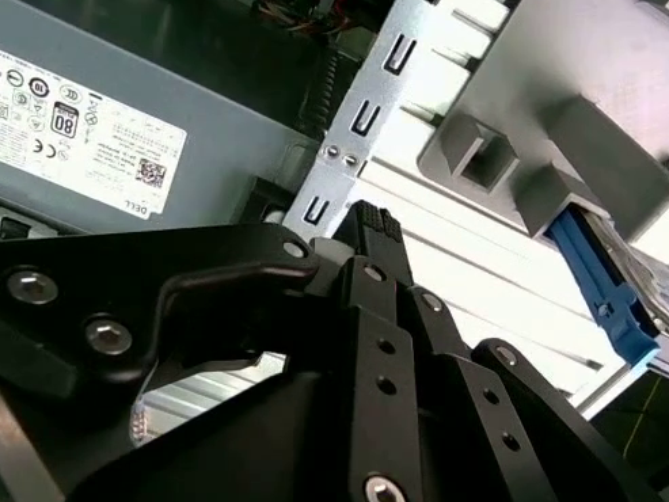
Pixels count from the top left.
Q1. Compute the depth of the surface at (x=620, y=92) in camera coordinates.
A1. 32.7 centimeters.

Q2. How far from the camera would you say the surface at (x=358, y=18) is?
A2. 17.6 centimeters.

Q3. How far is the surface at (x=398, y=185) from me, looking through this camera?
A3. 37.3 centimeters.

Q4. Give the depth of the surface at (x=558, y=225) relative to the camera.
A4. 33.3 centimeters.

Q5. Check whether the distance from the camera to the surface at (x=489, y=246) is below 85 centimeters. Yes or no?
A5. Yes.

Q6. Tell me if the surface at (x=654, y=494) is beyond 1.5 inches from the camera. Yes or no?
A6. Yes.

